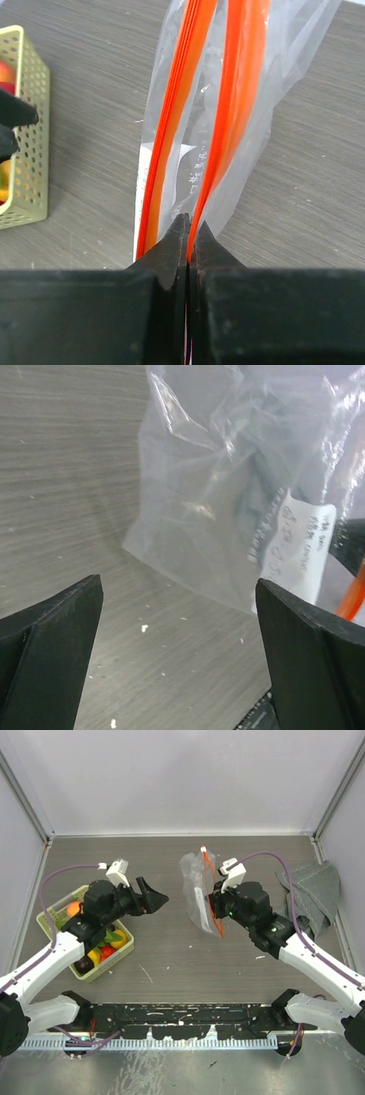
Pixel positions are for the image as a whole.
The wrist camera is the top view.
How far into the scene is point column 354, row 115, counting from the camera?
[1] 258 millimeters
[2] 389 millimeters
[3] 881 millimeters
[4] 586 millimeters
2
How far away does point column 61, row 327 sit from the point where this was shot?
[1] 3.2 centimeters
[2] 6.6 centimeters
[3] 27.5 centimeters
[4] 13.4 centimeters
1
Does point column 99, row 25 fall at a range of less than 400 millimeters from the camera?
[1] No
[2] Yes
1
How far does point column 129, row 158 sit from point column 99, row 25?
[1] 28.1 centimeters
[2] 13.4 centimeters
1
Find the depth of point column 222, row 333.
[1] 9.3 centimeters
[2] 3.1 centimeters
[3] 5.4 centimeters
2
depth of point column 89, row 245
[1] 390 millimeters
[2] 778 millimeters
1
